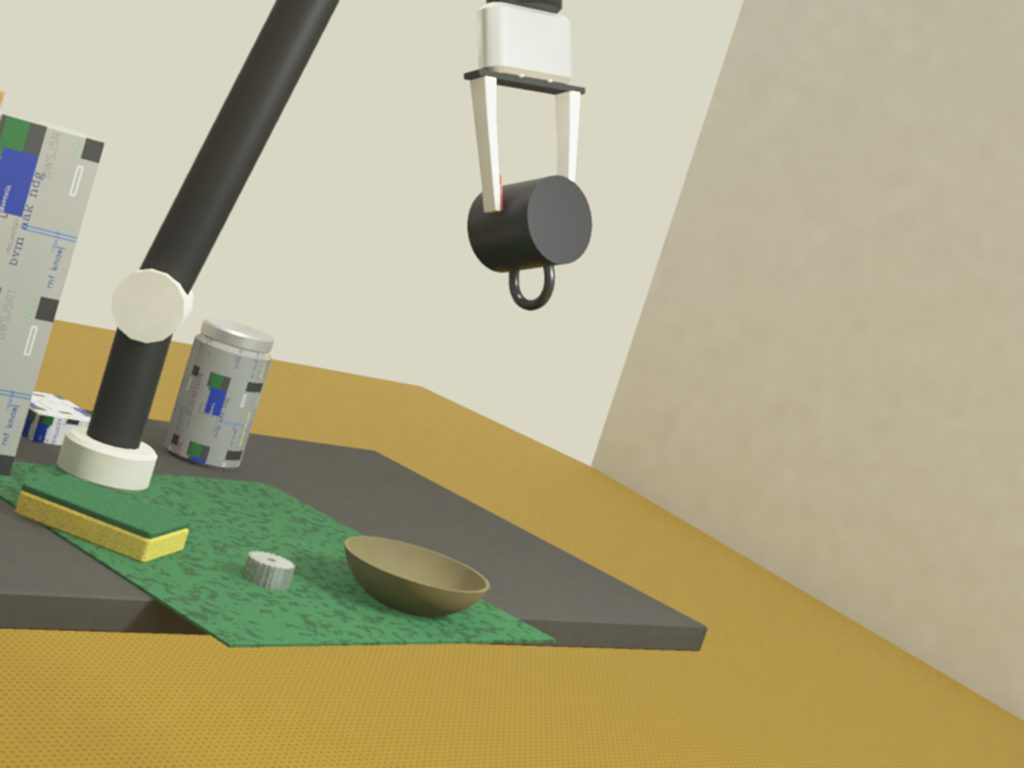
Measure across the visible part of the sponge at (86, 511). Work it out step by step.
Actual size: about 13.1 cm
Edges: (22, 487), (182, 548)
Size in pixels = sqrt((182 - 22)^2 + (548 - 487)^2) = 171 px
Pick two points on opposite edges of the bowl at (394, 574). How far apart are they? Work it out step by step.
Actual size: about 11.0 cm
Edges: (346, 558), (476, 601)
Size in pixels = sqrt((476 - 346)^2 + (601 - 558)^2) = 137 px
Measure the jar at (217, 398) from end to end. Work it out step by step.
Actual size: about 14.5 cm
Edges: (198, 465), (240, 324)
Size in pixels = sqrt((240 - 198)^2 + (465 - 324)^2) = 147 px
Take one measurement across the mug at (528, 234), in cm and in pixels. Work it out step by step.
Actual size: about 10.6 cm
Edges: (489, 268), (581, 190)
Size in pixels = sqrt((581 - 489)^2 + (268 - 190)^2) = 121 px
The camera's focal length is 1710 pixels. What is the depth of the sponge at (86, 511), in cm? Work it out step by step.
Depth = focal length * actual size / size in pixels = 1710 * 13.1 / 171 = 131.0 cm
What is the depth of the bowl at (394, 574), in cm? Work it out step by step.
Depth = focal length * actual size / size in pixels = 1710 * 11.0 / 137 = 137.3 cm
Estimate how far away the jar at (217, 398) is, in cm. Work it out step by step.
Depth = focal length * actual size / size in pixels = 1710 * 14.5 / 147 = 168.7 cm
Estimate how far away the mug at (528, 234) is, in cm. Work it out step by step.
Depth = focal length * actual size / size in pixels = 1710 * 10.6 / 121 = 149.8 cm
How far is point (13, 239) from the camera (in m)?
1.362
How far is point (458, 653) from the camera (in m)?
3.778
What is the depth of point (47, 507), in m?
1.306
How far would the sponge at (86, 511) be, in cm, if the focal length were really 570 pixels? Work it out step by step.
Depth = focal length * actual size / size in pixels = 570 * 13.1 / 171 = 43.7 cm
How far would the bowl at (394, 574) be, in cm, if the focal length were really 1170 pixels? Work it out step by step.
Depth = focal length * actual size / size in pixels = 1170 * 11.0 / 137 = 93.9 cm
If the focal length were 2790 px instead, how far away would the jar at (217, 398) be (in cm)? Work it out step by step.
Depth = focal length * actual size / size in pixels = 2790 * 14.5 / 147 = 275.2 cm
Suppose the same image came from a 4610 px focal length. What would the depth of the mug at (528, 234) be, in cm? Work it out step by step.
Depth = focal length * actual size / size in pixels = 4610 * 10.6 / 121 = 403.9 cm
